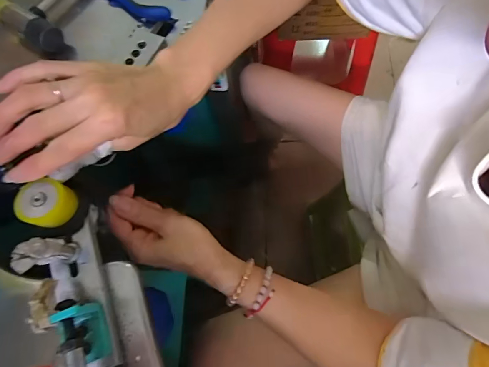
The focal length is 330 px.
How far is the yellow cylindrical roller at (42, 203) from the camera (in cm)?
26.1
